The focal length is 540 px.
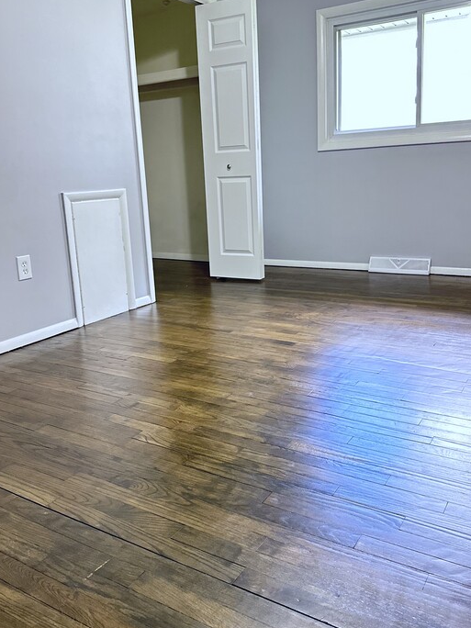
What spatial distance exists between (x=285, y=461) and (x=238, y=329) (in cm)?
135

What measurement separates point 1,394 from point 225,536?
1316mm

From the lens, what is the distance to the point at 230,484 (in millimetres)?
1489

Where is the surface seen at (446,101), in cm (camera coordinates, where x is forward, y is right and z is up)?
(379, 150, 151)

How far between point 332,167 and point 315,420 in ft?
9.56

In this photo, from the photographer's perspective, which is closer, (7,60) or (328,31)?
(7,60)

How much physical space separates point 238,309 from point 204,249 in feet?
6.80

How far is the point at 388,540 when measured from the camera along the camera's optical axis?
4.11 feet

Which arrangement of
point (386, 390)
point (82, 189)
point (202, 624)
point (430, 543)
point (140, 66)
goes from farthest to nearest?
point (140, 66), point (82, 189), point (386, 390), point (430, 543), point (202, 624)

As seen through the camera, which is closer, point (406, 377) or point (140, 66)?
point (406, 377)

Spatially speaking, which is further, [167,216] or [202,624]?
[167,216]

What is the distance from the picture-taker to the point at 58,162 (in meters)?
2.85

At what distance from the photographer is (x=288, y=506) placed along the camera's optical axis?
139cm

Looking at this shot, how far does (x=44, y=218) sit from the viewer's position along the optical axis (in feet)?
9.20

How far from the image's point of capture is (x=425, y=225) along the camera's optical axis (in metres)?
4.00

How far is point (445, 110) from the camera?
3811mm

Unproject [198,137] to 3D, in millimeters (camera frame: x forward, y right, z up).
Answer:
(5007, -344, 1656)

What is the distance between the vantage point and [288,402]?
197cm

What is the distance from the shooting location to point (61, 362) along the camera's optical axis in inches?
100

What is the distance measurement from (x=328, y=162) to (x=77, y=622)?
150 inches

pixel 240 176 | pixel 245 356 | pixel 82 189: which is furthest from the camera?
pixel 240 176

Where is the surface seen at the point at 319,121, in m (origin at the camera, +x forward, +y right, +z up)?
(4.22, 0.67, 1.52)

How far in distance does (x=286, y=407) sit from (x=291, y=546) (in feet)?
2.35
